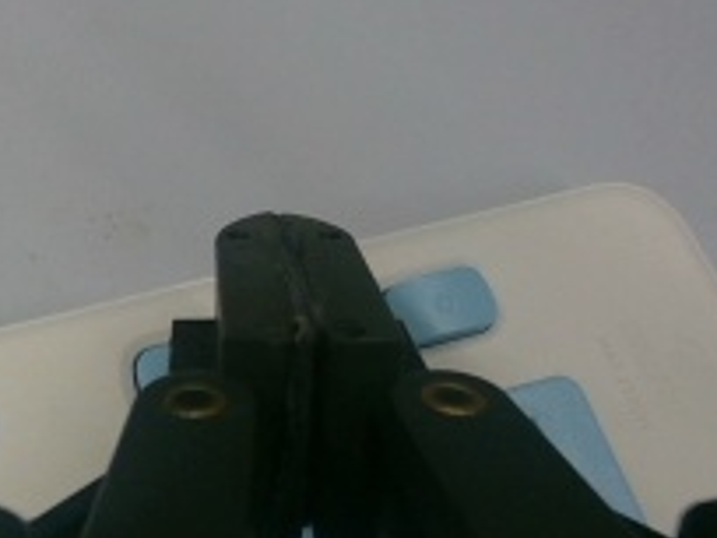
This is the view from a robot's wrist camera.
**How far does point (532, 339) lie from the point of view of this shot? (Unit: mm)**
133 mm

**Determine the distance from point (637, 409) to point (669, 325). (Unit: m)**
0.017 m

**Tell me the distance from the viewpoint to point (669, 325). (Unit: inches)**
5.4 in

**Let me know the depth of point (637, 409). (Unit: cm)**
13.1 cm

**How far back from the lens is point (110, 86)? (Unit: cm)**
17.4 cm

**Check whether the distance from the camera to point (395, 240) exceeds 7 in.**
no

